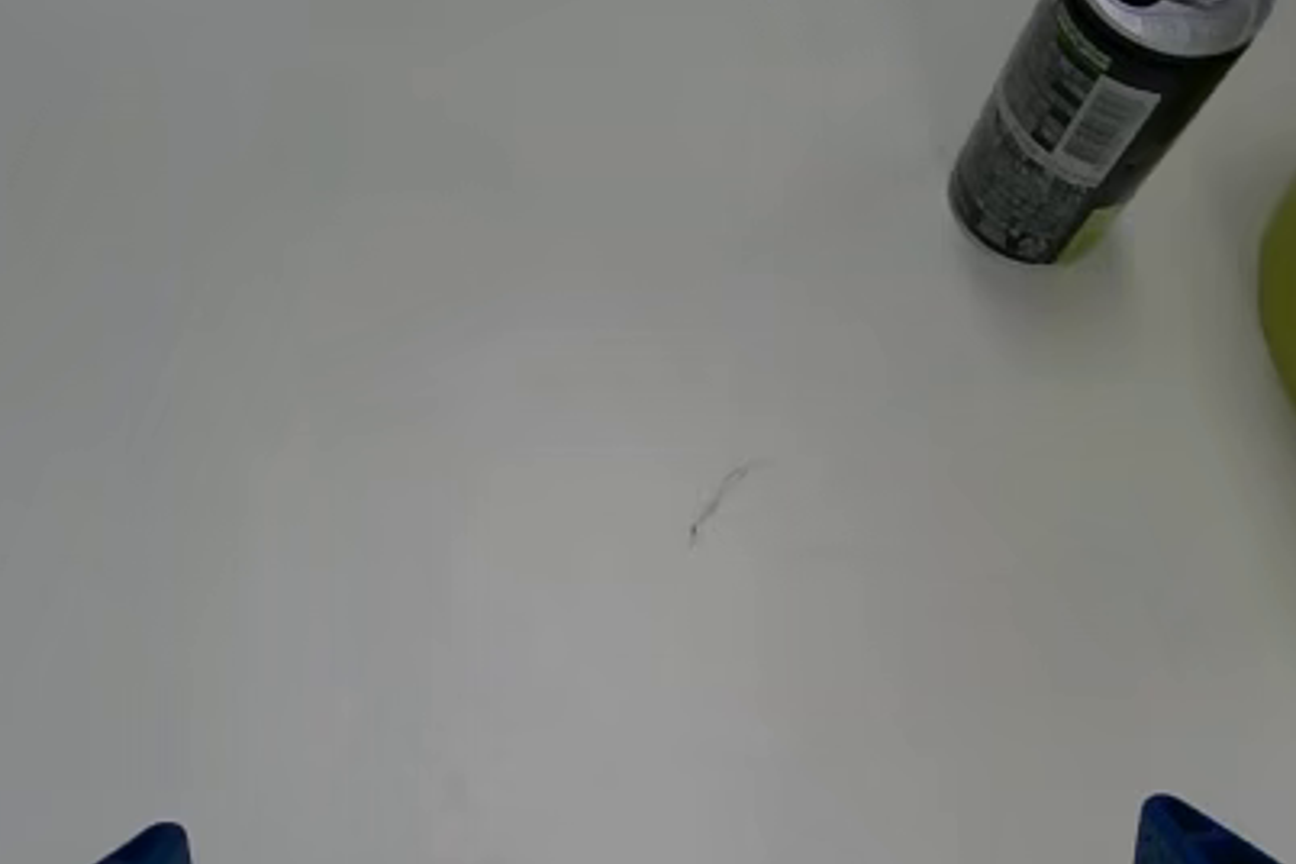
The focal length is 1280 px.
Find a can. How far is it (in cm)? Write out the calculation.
Position in the image: (1139, 11)
Edges: (1025, 25), (1181, 129)
Apparent size = √((1181 - 1025)² + (129 - 25)²) = 187 px
True size ≈ 4.9 cm
Depth = focal length · true size / apparent size = 1280 · 4.9 / 187 = 33.5 cm
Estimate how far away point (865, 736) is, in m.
0.339
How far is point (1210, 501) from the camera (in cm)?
37.7
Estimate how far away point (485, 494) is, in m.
0.347
